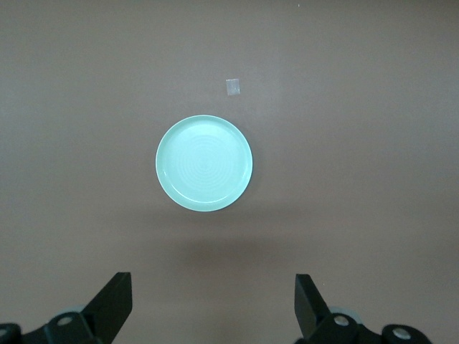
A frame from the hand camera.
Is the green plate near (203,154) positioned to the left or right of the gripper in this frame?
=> left
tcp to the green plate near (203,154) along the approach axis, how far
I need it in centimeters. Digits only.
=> 38.2
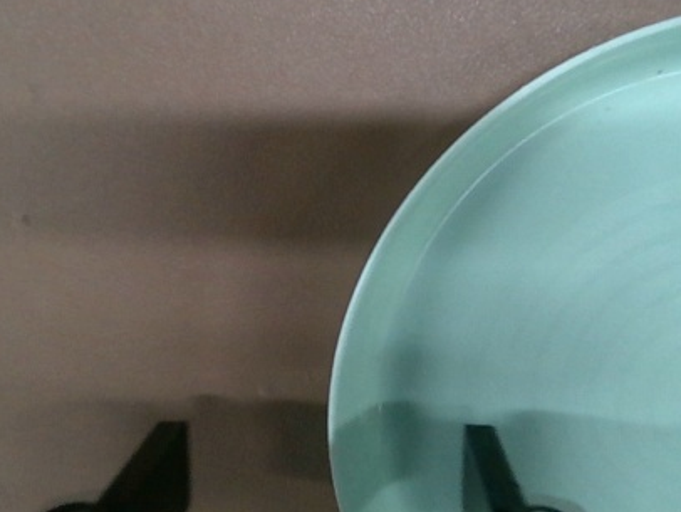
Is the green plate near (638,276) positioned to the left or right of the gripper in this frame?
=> right
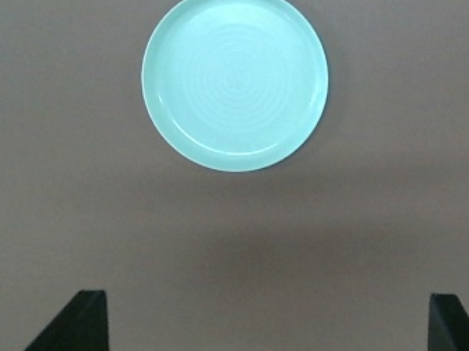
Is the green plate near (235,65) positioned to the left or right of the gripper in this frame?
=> left
